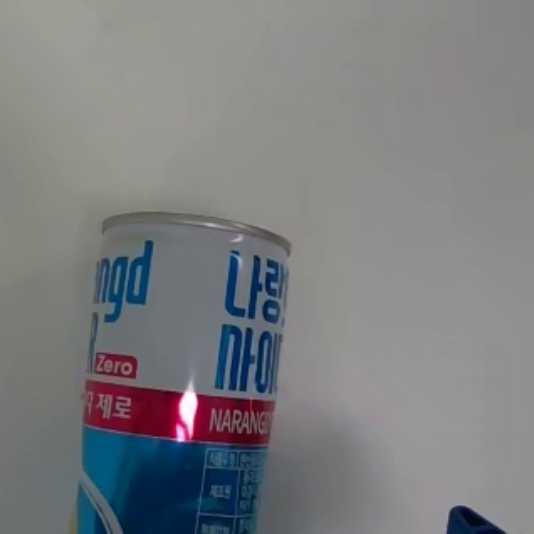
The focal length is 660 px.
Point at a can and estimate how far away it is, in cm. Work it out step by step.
Position in the image: (183, 360)
Endpoints: (80, 482), (258, 504)
Size in pixels = √((258 − 80)² + (504 − 482)²) = 179 px
Physical size ≈ 4.4 cm
Depth = focal length × physical size / size in pixels = 660 × 4.4 / 179 = 16.2 cm
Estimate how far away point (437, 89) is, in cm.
20.2
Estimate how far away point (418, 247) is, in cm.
20.0
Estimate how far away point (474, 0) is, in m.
0.20
